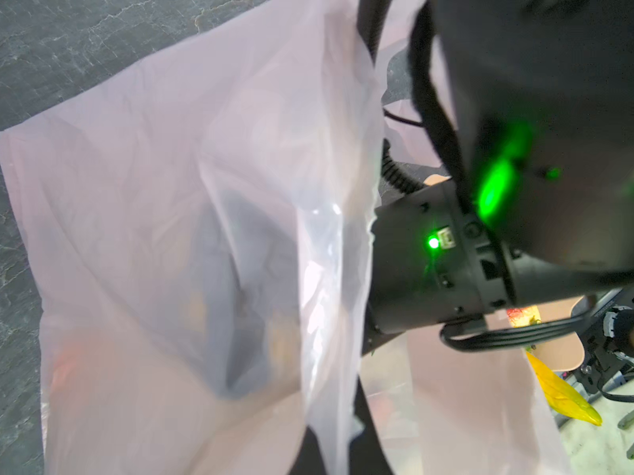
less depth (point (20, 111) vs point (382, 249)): point (382, 249)
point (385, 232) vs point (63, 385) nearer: point (385, 232)
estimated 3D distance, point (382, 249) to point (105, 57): 40.3 centimetres
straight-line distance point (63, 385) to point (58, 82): 29.7 centimetres
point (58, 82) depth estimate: 31.3 centimetres
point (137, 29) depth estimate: 33.6 centimetres
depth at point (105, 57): 32.5 centimetres
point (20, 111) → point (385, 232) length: 41.1 centimetres
